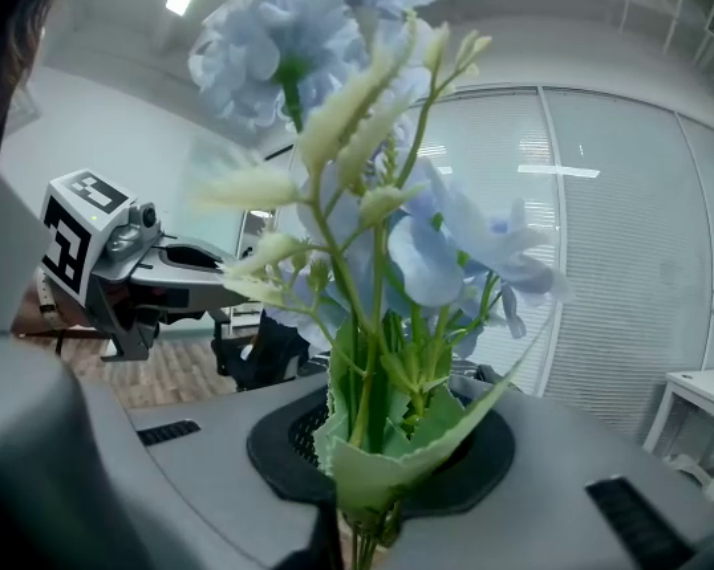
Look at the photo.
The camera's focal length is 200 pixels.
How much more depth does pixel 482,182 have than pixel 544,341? 16.5 centimetres.
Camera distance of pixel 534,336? 69.8 centimetres.
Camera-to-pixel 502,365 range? 78.1 centimetres.
